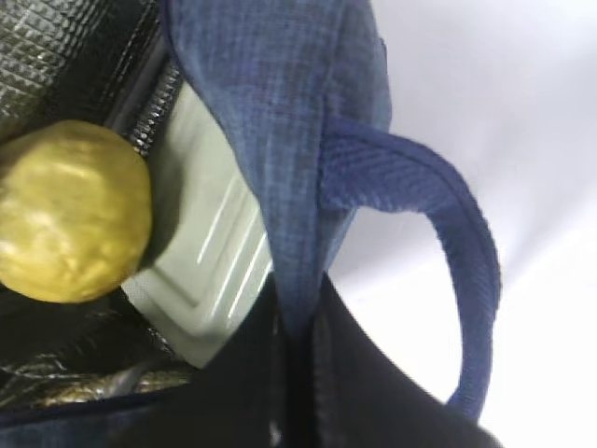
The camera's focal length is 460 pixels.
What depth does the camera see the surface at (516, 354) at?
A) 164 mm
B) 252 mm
B
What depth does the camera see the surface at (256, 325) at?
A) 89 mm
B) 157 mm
A
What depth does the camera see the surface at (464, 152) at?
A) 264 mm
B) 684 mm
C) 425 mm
A
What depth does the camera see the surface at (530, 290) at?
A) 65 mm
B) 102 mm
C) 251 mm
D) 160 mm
C
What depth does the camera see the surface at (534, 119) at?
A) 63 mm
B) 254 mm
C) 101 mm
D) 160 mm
B
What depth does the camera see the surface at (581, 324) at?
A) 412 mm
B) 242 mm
B
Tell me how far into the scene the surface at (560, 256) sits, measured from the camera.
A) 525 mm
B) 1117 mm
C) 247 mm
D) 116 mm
C
